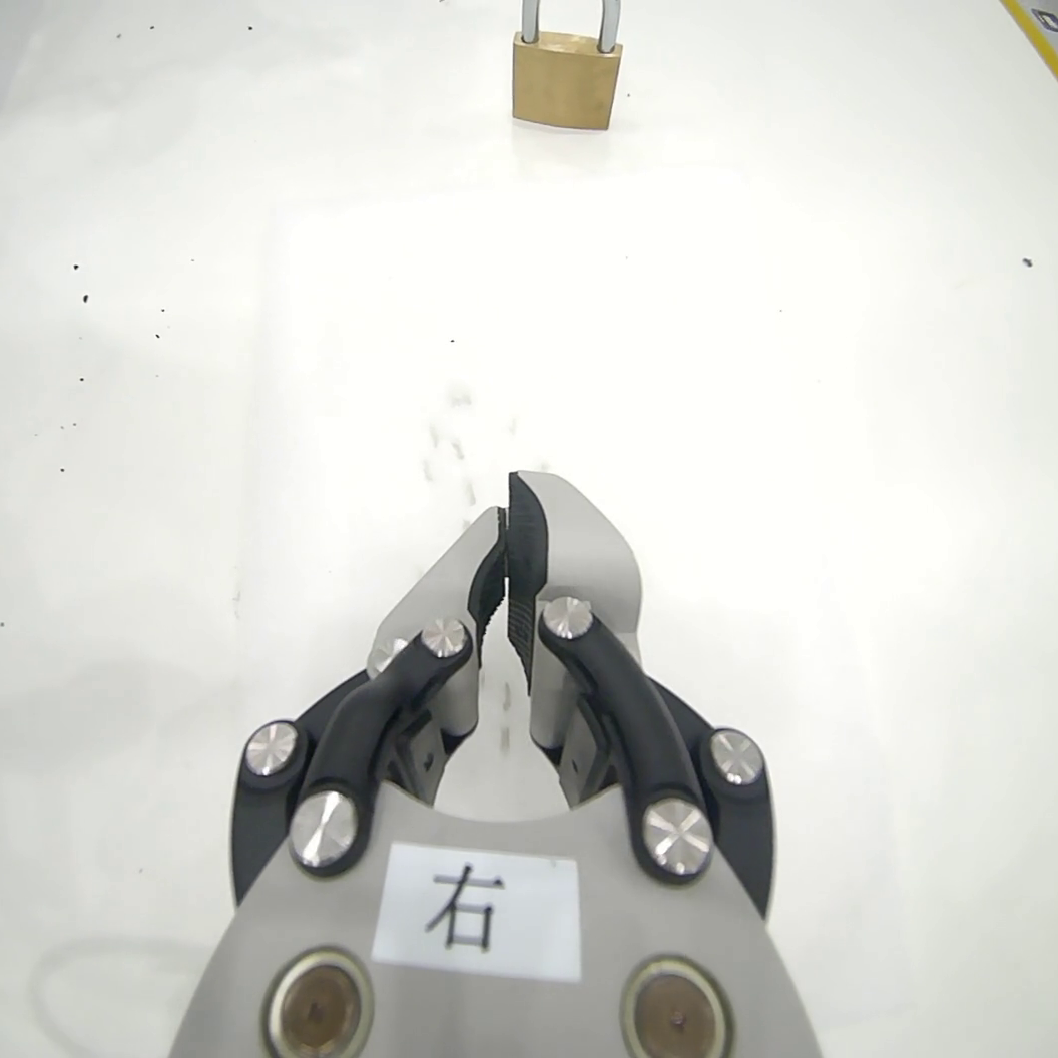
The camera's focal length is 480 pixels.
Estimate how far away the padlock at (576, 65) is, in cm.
19.9
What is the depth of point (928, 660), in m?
0.15
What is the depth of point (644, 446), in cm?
16.8
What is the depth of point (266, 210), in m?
0.21
